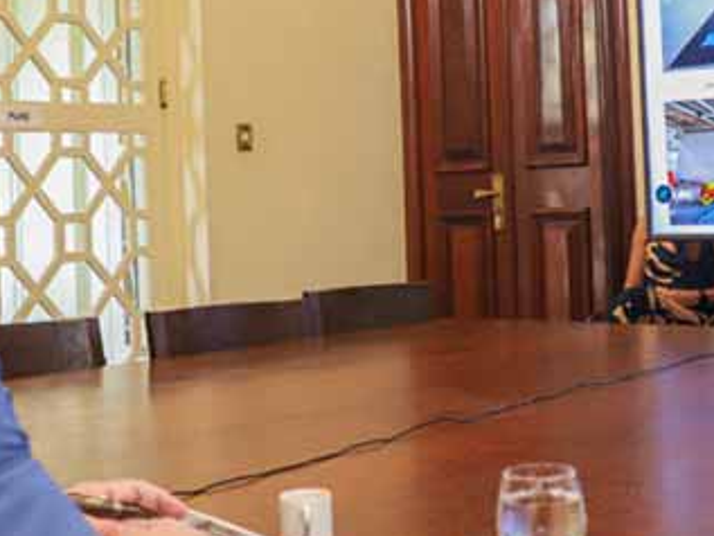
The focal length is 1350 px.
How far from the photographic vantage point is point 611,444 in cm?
152

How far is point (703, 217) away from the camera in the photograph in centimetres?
314

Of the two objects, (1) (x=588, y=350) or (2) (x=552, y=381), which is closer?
(2) (x=552, y=381)

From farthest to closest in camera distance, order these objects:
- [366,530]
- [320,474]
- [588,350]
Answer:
[588,350] → [320,474] → [366,530]

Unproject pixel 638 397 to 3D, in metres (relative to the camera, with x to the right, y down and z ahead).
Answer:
(0.38, 0.17, 1.82)

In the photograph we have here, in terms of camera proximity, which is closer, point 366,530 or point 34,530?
point 34,530

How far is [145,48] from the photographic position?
189 inches

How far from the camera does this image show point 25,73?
440cm

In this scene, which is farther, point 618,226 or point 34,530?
point 618,226

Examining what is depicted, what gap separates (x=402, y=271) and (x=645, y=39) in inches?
96.8

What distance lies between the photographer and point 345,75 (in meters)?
5.35

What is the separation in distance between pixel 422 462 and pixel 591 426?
264 millimetres

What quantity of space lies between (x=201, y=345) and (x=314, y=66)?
2.77 metres

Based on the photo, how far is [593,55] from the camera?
4.86 metres

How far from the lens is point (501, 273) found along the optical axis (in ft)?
17.1

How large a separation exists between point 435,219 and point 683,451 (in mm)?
4031

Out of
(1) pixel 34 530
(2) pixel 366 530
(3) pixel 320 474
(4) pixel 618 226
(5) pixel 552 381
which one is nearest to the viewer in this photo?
(1) pixel 34 530

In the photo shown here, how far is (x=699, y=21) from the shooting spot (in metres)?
3.12

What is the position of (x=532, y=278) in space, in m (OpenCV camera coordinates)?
(0.67, 0.04, 5.10)

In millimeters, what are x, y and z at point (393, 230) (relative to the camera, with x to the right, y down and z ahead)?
(150, -153, 5522)

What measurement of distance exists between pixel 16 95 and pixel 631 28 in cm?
213

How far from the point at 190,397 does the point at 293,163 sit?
126 inches

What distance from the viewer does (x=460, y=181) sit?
17.6ft
